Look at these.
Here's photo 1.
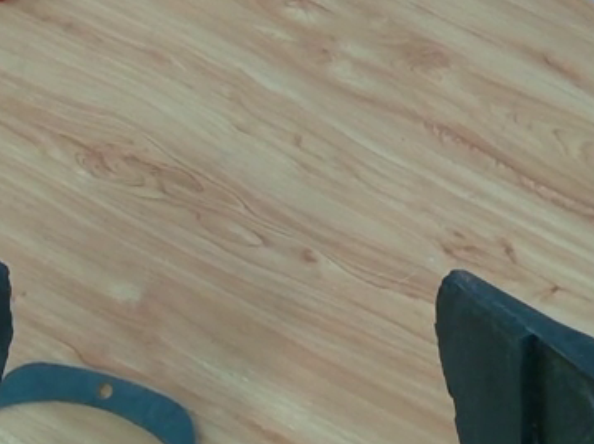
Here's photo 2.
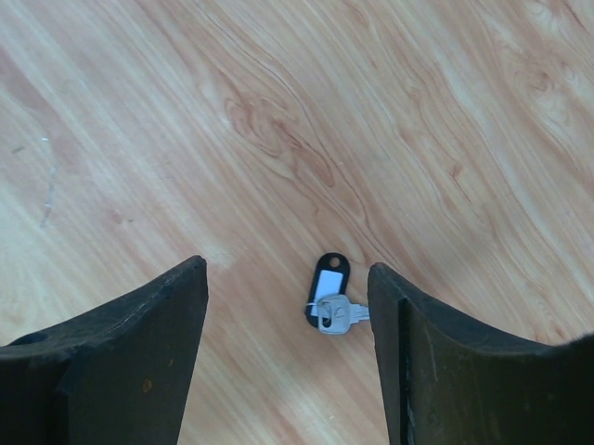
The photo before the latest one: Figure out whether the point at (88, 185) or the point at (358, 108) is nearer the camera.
the point at (88, 185)
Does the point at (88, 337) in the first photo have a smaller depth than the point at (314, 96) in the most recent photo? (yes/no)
no
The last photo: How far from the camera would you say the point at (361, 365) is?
around 25.3 cm
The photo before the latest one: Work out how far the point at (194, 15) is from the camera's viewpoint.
around 50.3 cm
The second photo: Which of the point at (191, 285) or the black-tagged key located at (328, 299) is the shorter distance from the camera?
the point at (191, 285)
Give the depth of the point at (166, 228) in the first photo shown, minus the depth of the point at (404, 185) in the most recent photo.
19.1 cm
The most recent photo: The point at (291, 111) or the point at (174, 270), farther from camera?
the point at (291, 111)
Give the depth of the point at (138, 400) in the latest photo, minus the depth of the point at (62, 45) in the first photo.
-37.8 cm
